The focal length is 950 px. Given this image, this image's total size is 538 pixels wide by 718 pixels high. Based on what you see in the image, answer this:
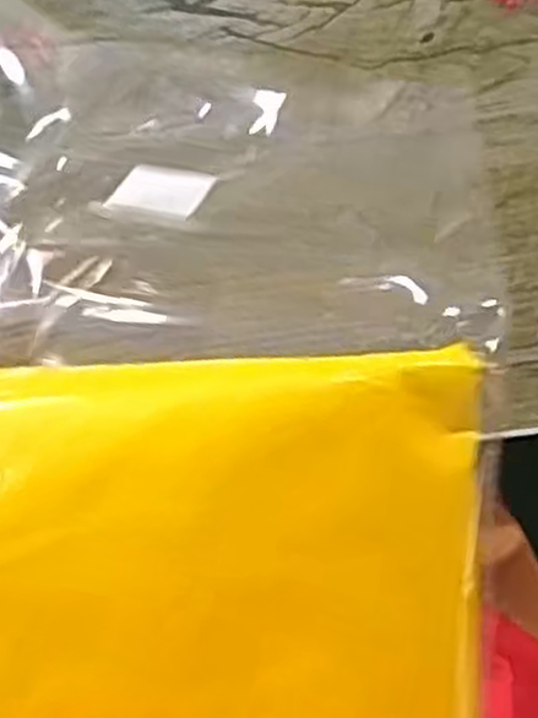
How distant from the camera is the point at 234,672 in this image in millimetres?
299

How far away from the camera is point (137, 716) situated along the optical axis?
302 millimetres

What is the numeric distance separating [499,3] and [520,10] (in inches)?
0.43

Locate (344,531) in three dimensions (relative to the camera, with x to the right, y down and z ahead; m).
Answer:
(0.023, 0.052, 0.299)

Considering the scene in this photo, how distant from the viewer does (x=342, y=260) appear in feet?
1.44

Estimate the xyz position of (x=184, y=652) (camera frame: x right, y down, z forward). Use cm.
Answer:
(-2.7, 9.0, 30.0)

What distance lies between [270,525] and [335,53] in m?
0.26

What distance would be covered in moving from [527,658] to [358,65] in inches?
11.65

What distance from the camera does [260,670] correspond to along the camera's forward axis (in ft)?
0.98

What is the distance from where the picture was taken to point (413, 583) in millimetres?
299

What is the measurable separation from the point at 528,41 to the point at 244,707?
0.34 meters

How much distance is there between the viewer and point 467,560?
11.92 inches

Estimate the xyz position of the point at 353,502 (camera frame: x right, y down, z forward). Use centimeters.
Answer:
(2.5, 4.3, 29.9)

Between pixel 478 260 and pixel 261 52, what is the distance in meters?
0.14

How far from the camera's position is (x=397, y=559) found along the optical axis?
0.980ft

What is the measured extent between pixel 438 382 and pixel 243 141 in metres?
0.19

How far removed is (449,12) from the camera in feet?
1.54

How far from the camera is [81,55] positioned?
0.44 meters
